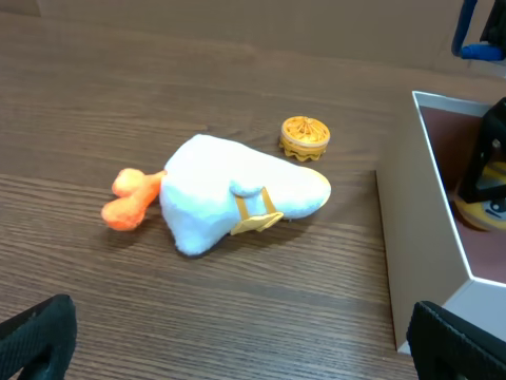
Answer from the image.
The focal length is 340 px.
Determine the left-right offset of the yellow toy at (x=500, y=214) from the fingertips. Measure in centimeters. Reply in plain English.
The lateral shift required before the jaws line up with the yellow toy at (x=500, y=214) is 21.4 cm right.
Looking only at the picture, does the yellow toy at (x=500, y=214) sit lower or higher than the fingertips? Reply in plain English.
The yellow toy at (x=500, y=214) is higher in the picture.
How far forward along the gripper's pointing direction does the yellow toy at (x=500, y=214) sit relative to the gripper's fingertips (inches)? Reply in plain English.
Ignoring sideways offset, the yellow toy at (x=500, y=214) is ahead of the fingertips along the approach axis by 6.9 in.
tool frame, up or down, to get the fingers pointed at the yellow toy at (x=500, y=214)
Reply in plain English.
To aim directly at the yellow toy at (x=500, y=214), the end effector must shift, in its own frame, down.
